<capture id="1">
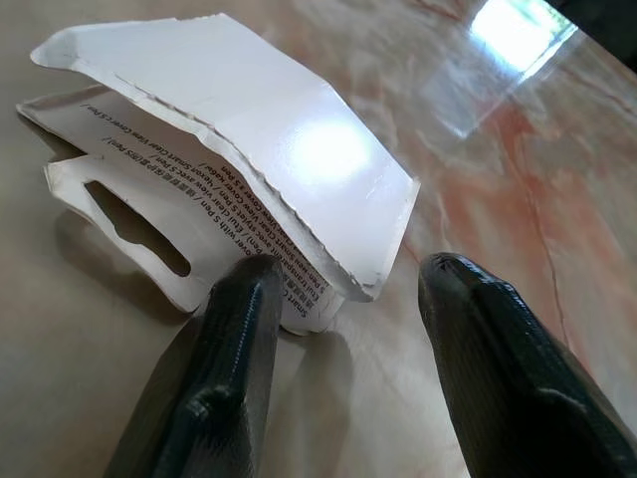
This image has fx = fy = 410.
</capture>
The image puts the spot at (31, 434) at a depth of 7.5 cm.
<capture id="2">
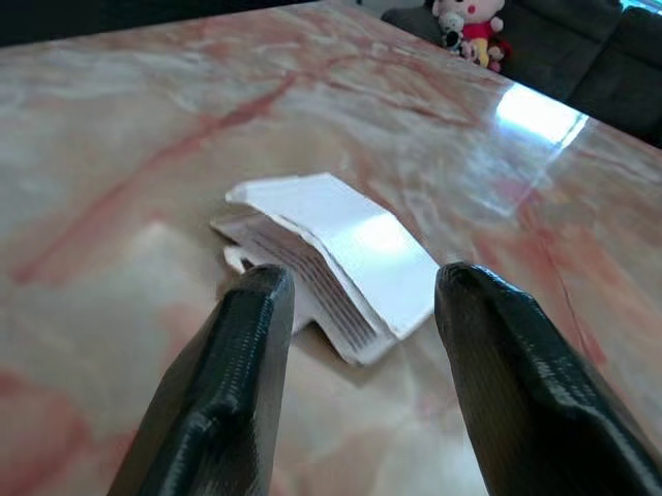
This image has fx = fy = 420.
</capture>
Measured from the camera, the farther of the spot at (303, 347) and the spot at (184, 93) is the spot at (184, 93).
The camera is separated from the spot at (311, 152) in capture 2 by 29.7 cm.
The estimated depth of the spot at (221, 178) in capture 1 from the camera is 10.8 cm.
